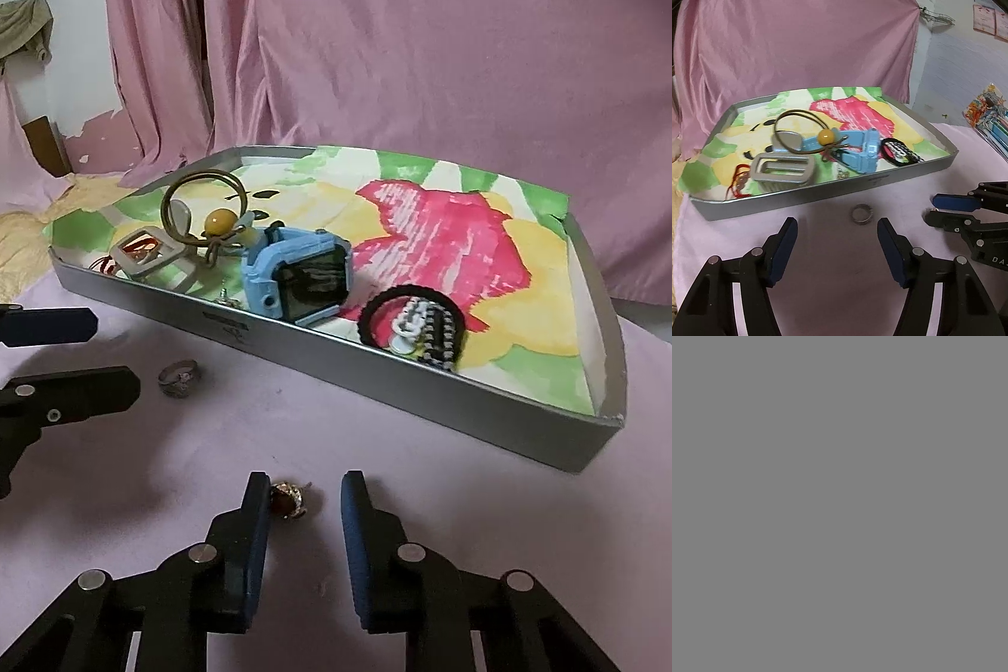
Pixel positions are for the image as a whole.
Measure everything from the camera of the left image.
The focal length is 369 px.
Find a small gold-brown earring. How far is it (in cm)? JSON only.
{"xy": [291, 500], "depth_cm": 11.9}
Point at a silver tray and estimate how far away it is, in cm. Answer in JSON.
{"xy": [417, 383], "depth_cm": 12.5}
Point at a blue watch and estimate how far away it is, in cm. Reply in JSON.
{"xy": [298, 274], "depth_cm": 15.5}
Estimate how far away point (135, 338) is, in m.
0.184
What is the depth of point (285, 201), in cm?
28.4
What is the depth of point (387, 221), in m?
0.254
